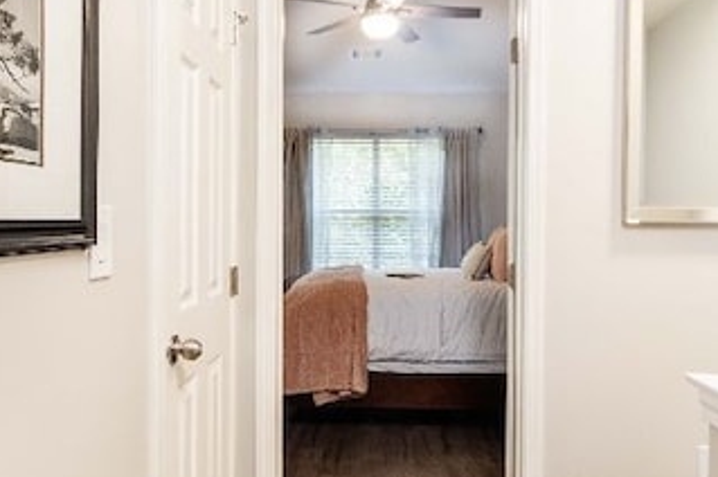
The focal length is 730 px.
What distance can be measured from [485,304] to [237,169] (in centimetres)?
236

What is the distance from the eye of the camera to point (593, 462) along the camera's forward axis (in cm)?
241

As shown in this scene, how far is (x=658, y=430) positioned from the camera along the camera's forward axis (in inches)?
94.6

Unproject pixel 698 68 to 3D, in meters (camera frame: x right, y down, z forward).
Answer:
(1.10, -0.55, 2.41)

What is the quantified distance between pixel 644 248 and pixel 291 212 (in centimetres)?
544

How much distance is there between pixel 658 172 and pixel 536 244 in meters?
0.46

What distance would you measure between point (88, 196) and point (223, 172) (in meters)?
1.02

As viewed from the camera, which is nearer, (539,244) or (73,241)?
(73,241)

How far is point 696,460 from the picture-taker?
94.3 inches

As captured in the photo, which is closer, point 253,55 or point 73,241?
point 73,241

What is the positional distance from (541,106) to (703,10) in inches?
23.8

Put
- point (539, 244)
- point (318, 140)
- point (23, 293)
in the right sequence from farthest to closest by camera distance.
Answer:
point (318, 140)
point (539, 244)
point (23, 293)

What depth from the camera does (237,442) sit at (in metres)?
2.42

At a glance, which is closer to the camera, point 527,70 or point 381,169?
point 527,70

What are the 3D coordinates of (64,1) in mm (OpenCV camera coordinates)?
(-454, -363, 1136)

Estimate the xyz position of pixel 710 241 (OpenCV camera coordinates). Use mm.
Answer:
(1152, 15, 2413)

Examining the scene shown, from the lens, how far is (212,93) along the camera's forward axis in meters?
2.07

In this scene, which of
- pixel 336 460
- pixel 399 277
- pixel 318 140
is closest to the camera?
pixel 336 460

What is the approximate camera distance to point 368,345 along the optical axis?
4.26 meters

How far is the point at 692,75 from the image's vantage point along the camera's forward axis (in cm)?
241

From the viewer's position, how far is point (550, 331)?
2.41m

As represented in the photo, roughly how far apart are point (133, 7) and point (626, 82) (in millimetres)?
1607

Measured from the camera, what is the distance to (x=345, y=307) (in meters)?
4.20
